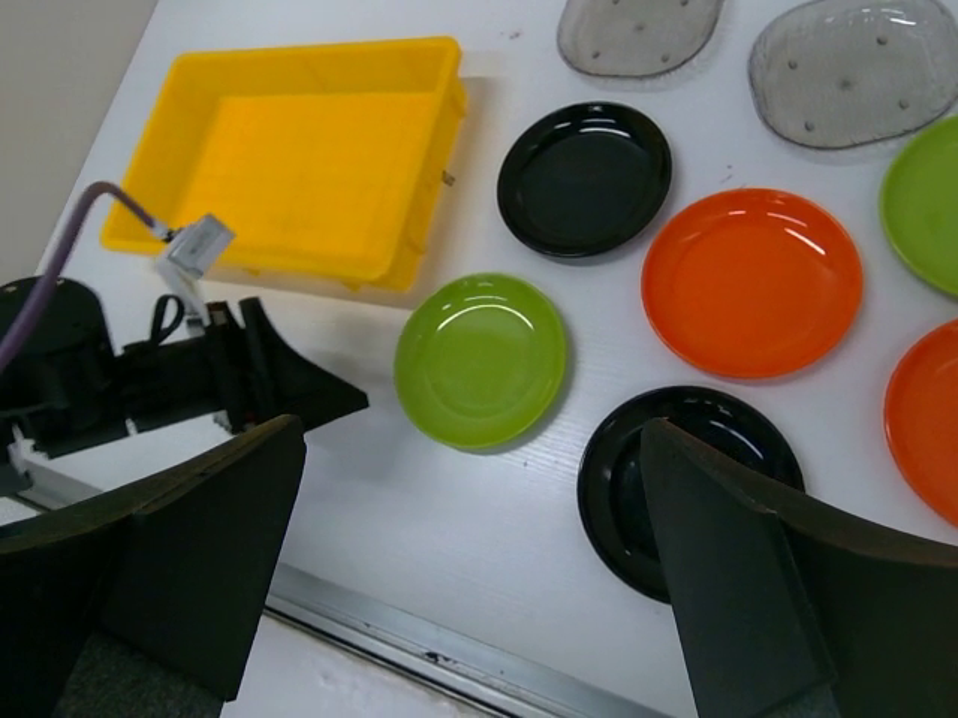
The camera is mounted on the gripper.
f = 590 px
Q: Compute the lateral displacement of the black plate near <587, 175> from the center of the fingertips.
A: About 8.6 centimetres right, I think.
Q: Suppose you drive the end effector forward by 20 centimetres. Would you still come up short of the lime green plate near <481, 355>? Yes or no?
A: yes
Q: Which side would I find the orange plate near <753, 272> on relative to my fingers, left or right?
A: right
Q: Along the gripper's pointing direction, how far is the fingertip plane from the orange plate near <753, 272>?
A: Estimated 25.4 centimetres.
